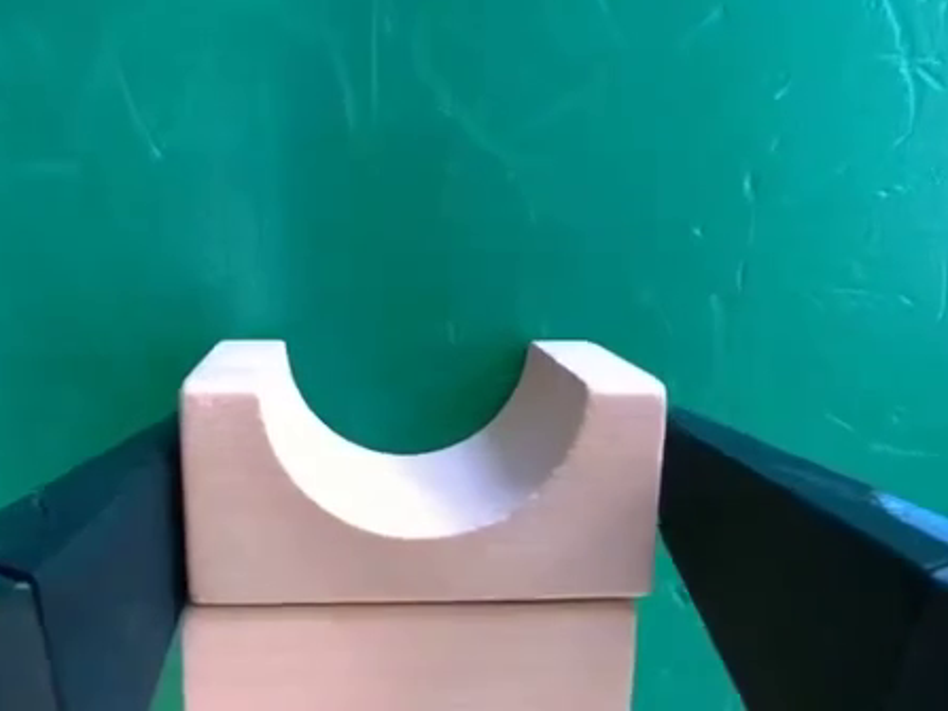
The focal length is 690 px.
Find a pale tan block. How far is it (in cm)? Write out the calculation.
Pixel: (507, 518)
Edges: (185, 473), (658, 473)
Apparent size = 658 - 185 = 473 px
Actual size ≈ 5.8 cm
Distance from the camera = focal length * actual size / apparent size = 690 * 5.8 / 473 = 8.5 cm
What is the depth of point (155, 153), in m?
0.109
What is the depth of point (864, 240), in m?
0.117
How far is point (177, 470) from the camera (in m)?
0.087
